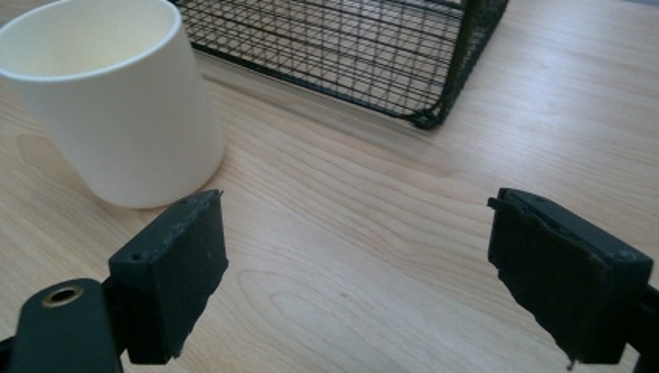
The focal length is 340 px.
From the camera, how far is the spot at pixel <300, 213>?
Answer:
198 millimetres
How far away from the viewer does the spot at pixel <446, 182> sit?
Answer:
212 millimetres
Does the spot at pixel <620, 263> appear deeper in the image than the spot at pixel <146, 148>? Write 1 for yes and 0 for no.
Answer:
0
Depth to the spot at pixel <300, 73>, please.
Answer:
286 millimetres
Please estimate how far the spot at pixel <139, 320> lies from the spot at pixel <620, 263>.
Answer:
88 millimetres
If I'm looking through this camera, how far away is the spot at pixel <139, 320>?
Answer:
64 millimetres
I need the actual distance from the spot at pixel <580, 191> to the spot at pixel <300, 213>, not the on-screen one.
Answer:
172 millimetres
